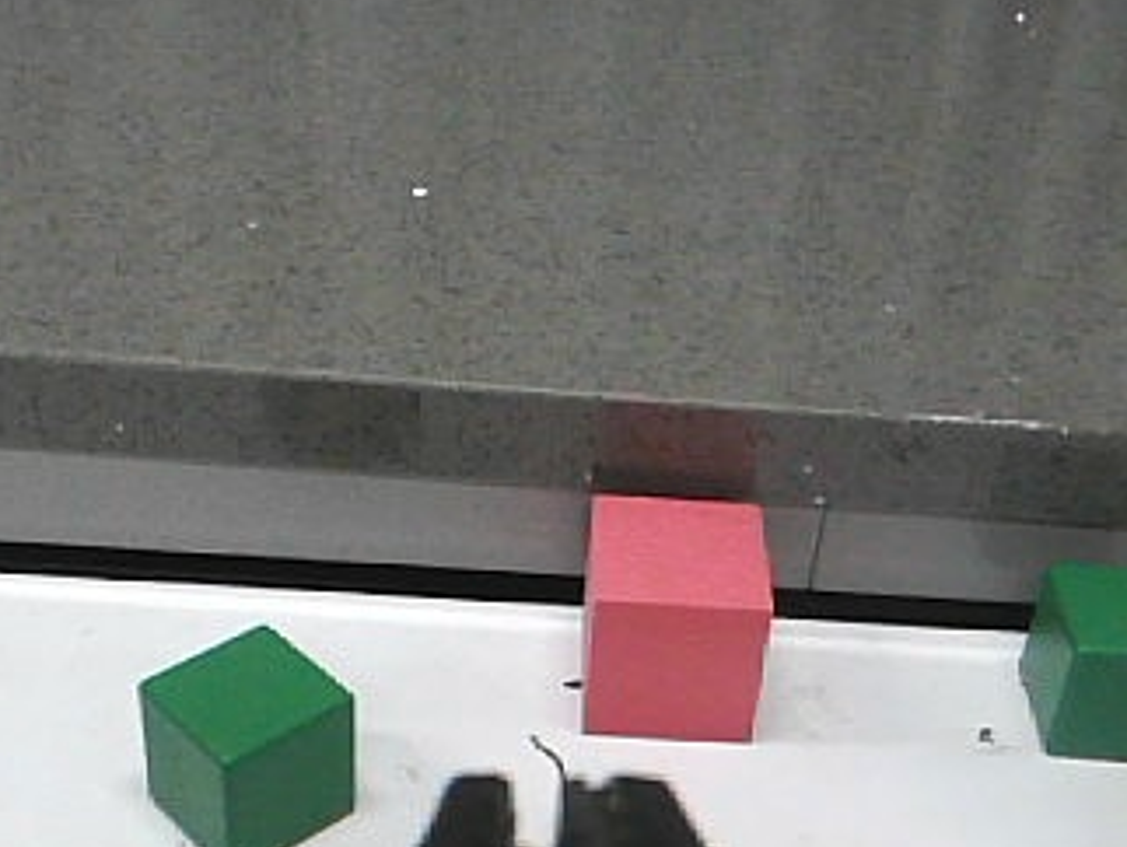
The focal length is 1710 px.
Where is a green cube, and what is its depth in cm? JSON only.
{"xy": [250, 729], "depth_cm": 51.0}
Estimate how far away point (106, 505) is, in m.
0.632
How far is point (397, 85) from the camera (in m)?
0.804
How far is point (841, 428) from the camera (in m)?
0.598
